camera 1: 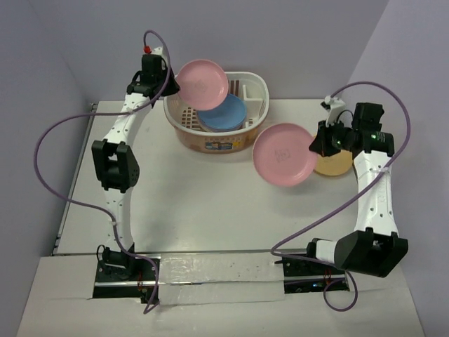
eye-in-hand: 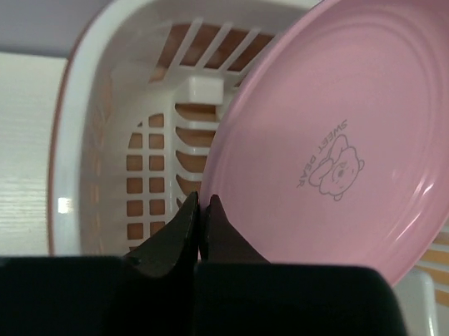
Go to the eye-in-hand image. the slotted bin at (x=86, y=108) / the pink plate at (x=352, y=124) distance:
5.6 inches
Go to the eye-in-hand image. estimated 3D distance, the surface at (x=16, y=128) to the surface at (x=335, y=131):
10.9 inches
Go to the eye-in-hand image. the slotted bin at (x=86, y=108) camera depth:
6.5 inches
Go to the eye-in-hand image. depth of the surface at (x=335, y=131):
6.9 inches
